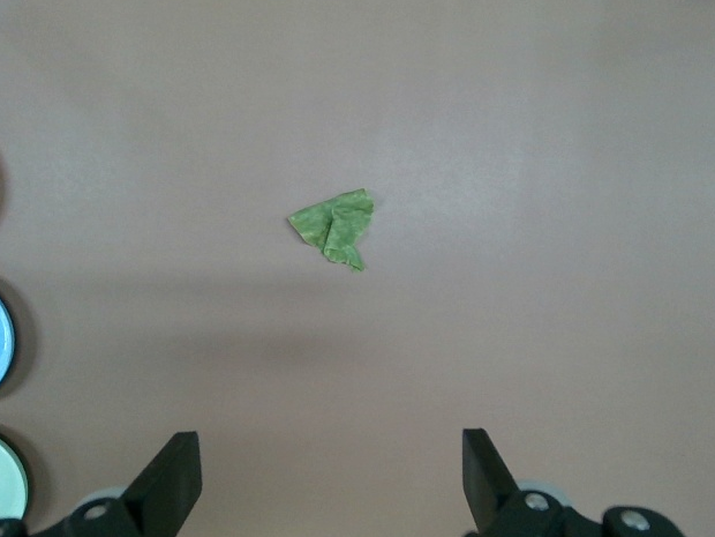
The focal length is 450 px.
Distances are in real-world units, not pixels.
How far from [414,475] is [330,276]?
0.318 meters

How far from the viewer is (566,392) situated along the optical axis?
2.091ft

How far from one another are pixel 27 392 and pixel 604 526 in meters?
0.769

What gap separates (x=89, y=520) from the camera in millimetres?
100

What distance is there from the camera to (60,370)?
2.092ft

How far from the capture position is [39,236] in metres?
0.619

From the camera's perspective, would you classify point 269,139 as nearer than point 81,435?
Yes

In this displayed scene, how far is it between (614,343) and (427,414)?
0.286 metres

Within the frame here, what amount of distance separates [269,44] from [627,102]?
49.1 cm

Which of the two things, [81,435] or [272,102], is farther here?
[81,435]

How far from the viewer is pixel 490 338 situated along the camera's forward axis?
63.1cm

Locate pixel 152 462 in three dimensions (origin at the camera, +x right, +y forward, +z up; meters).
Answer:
(-0.058, 0.126, -0.055)

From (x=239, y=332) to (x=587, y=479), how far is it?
556 mm

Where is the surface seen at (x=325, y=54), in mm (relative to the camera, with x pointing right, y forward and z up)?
(-42, 596, 285)

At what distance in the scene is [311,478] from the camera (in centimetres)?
65.1

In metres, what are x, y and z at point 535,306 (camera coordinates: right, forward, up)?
(0.252, 0.626, -0.054)

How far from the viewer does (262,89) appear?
60.1cm

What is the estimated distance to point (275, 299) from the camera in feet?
2.056

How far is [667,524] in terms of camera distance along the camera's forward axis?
3.69 inches

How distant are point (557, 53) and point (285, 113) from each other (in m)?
0.375
